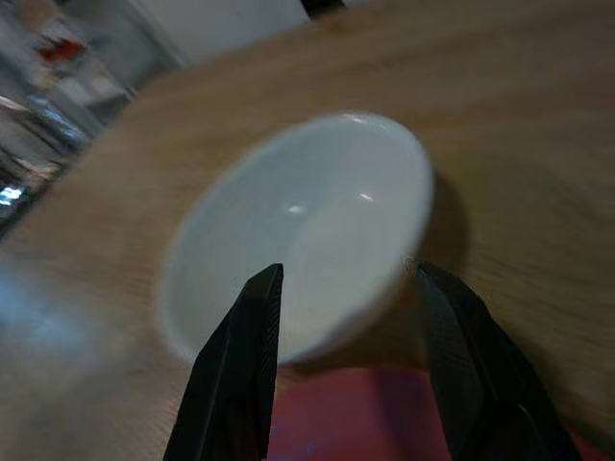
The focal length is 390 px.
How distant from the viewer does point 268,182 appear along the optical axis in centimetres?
25.3

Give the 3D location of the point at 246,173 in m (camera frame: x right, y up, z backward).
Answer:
(-0.041, 0.034, -0.258)

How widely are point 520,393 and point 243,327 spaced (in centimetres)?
5.1

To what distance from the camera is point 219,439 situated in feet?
0.201

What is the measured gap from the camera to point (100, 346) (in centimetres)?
30.7

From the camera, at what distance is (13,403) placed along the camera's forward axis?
1.041 ft

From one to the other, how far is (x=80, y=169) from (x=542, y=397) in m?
0.803

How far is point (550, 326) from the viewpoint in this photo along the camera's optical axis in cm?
15.0

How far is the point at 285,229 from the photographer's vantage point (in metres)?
0.245

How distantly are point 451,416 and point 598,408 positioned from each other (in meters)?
0.088

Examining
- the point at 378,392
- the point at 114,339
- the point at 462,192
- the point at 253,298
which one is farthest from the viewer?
the point at 114,339

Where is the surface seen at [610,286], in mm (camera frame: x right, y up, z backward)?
(116, -24, -148)

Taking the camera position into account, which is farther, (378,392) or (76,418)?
(76,418)

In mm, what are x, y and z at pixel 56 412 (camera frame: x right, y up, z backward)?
(-185, -138, -282)

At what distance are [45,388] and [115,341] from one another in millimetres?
74

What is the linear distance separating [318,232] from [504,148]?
0.116 metres

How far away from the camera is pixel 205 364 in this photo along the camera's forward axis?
71 millimetres

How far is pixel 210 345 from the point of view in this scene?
0.075m

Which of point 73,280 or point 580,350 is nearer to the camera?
point 580,350

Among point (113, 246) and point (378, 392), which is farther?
point (113, 246)

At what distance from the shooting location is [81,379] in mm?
291

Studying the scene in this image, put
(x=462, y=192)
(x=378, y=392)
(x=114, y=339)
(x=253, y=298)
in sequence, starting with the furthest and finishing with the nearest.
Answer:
1. (x=114, y=339)
2. (x=462, y=192)
3. (x=378, y=392)
4. (x=253, y=298)

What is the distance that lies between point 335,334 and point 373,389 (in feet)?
0.077
